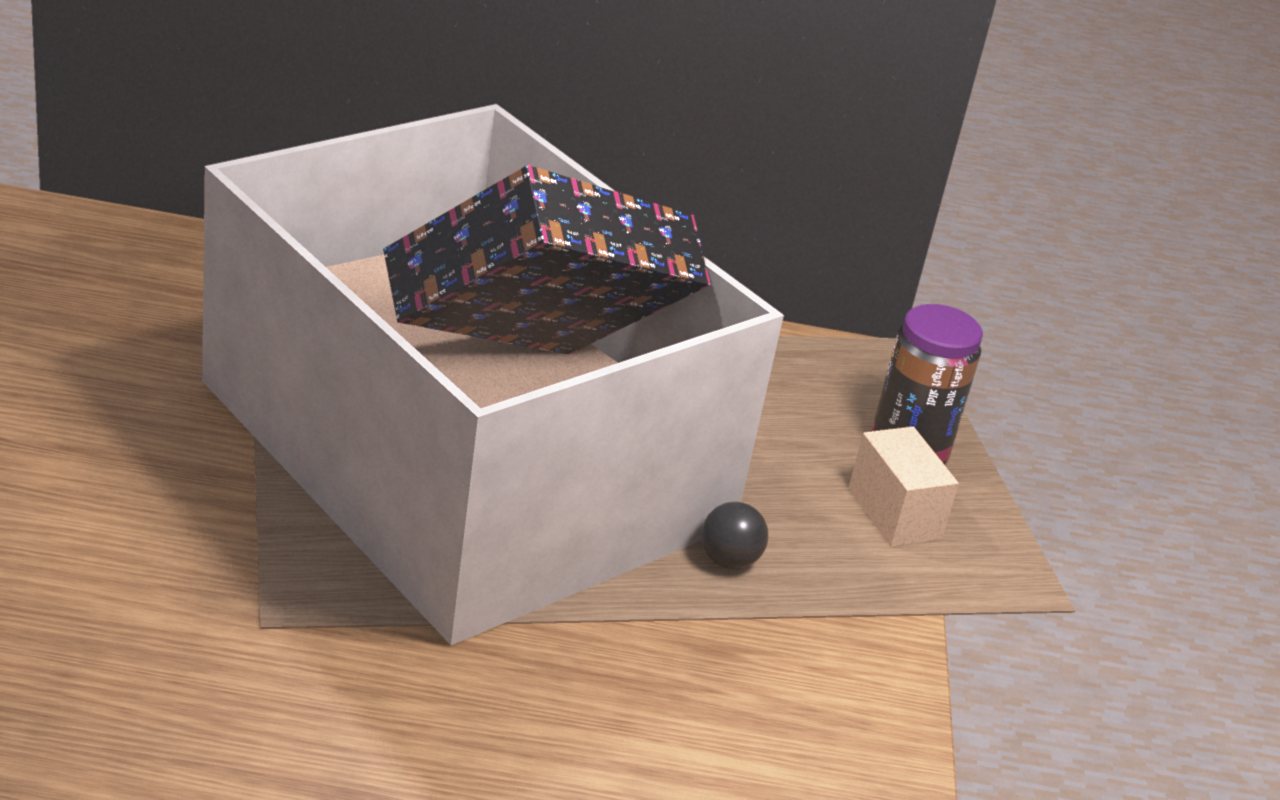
(1) Depth-wise, the box near (x=544, y=263) or the jar near (x=930, y=375): which comes first?
Solution: the box
(2) How far off is the ball near (x=734, y=535) from whoever took this picture in cm?
Solution: 151 centimeters
(3) Estimate depth: the spot at (x=756, y=529). I need it in cm.
Solution: 151 centimeters
(4) depth from camera for the spot at (x=326, y=283)
I need it in cm.
Solution: 142 centimeters
(5) Give me the depth of the spot at (x=497, y=454). I need it in cm.
Solution: 133 centimeters
(6) Can you tell if the spot at (x=210, y=295) is closer to the camera than the spot at (x=749, y=116)?
Solution: yes
(7) How far away does the spot at (x=479, y=351) sit from the point where this was shot in cm?
Solution: 155 centimeters
